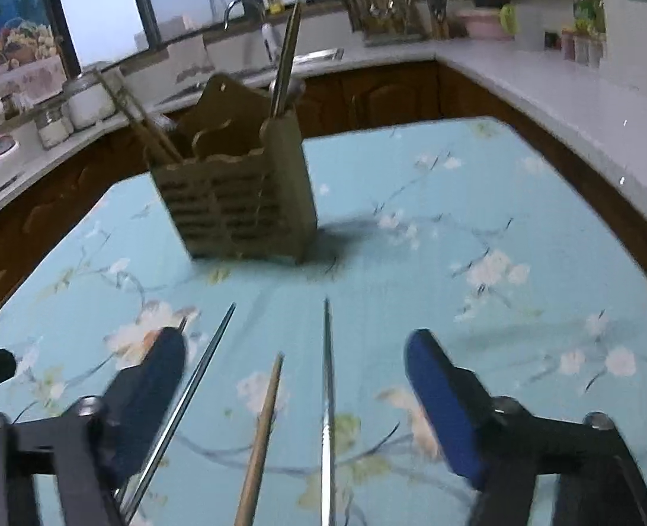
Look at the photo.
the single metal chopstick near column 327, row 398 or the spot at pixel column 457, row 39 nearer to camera single metal chopstick near column 327, row 398
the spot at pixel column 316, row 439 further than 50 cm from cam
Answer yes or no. no
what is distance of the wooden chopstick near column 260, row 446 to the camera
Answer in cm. 20.5
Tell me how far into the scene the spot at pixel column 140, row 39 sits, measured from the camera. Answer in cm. 168.7
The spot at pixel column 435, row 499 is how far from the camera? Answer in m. 0.160
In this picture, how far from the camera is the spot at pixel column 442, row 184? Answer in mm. 415
